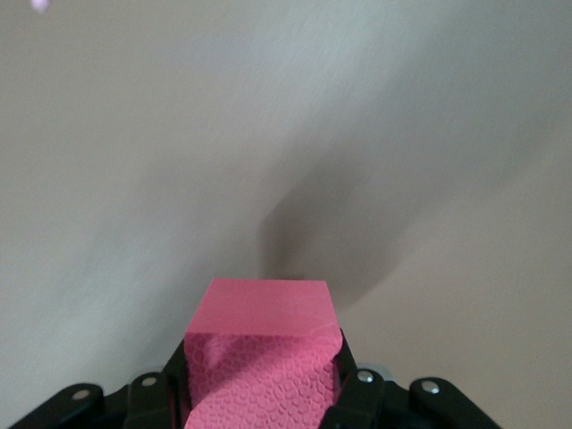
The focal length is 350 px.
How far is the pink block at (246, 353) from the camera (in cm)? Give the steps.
Real size ≈ 5.7 cm
Endpoints: (186, 353), (335, 353)
Apparent size = 335 - 186 = 149 px
Depth = focal length × real size / apparent size = 350 × 5.7 / 149 = 13.4 cm
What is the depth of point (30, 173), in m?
0.21
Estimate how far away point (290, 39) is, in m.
0.20
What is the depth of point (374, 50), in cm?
19.8
